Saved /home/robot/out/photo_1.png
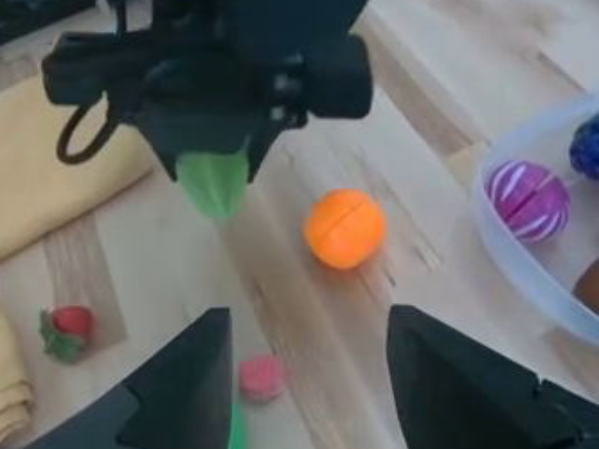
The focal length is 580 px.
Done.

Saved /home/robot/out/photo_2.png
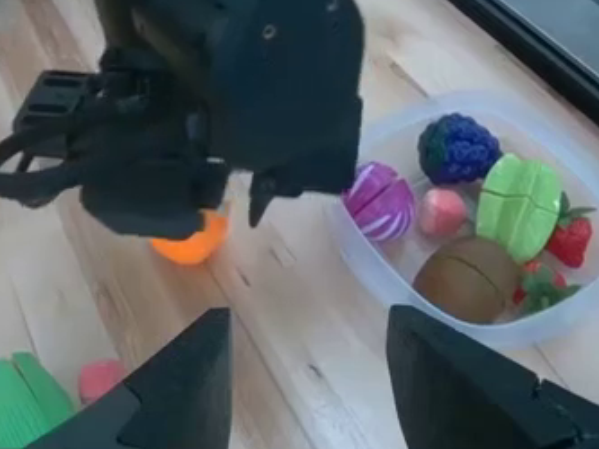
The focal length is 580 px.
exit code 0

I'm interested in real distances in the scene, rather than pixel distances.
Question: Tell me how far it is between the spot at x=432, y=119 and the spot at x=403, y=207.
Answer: 0.091 metres

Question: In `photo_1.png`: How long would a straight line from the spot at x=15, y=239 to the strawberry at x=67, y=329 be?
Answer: 0.115 metres

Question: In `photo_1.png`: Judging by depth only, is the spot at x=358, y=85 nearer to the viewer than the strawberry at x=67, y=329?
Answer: yes

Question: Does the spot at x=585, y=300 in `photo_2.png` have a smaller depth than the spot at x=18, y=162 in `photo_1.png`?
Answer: yes

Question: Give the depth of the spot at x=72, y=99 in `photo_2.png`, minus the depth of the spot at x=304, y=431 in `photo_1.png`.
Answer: -0.060 metres

